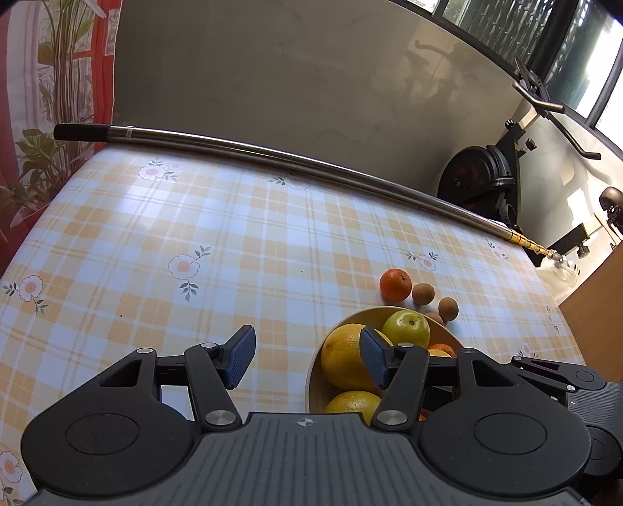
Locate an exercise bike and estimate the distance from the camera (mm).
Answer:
(487, 175), 1118 mm

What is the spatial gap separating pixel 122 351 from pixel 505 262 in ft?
2.09

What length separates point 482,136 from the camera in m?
1.35

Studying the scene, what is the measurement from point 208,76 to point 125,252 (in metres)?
1.23

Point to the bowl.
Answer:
[351,317]

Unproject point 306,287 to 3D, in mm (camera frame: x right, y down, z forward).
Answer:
(0, 24, 300)

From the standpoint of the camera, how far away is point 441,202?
0.51 m

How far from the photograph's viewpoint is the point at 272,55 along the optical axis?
1057mm

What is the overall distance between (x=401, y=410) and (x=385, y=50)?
1454 mm

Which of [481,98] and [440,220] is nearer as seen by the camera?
[440,220]

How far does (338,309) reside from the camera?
29.3 centimetres

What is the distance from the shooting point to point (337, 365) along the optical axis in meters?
0.20

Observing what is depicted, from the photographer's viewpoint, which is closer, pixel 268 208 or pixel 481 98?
pixel 268 208

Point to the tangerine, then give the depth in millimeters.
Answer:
(395, 285), 307 millimeters

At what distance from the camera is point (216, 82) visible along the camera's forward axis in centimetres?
112.4

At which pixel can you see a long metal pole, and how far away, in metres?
[273,156], 0.430 metres

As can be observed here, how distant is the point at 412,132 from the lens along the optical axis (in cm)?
136.4

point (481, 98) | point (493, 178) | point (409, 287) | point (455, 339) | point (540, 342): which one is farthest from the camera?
point (481, 98)

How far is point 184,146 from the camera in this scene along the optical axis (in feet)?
1.31

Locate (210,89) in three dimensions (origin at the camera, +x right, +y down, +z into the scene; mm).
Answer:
(-455, -819, 1145)

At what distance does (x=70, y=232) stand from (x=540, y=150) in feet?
5.74
